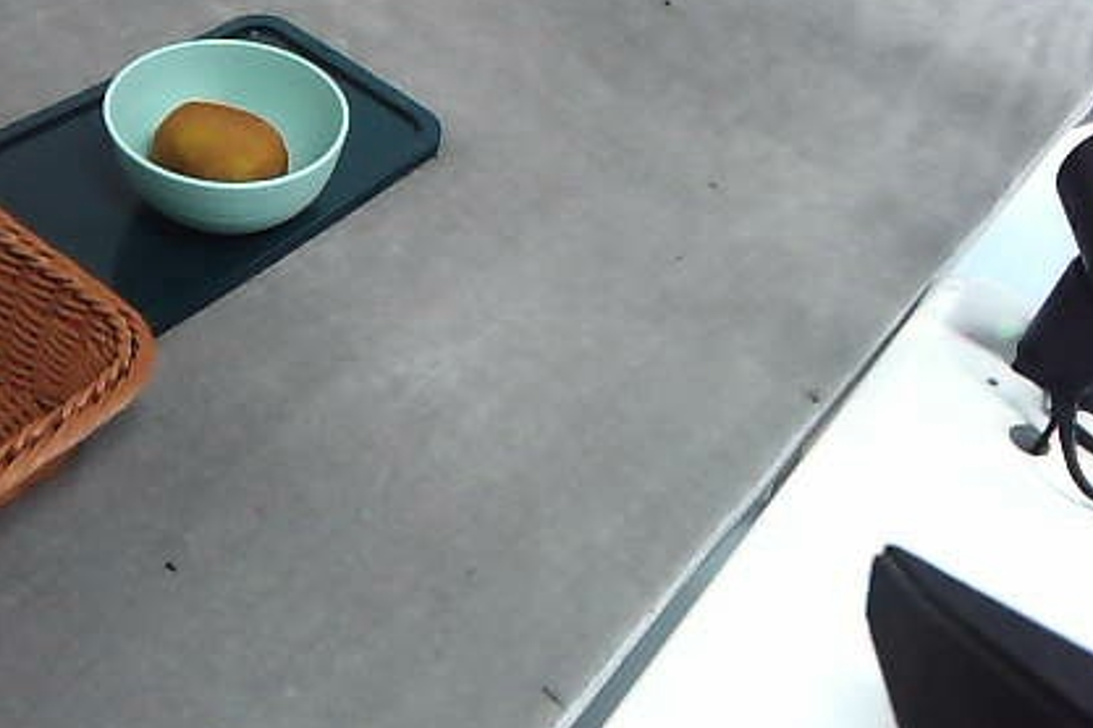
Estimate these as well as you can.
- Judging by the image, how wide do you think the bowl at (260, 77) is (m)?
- 0.116 m
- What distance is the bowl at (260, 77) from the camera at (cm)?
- 64.2 cm
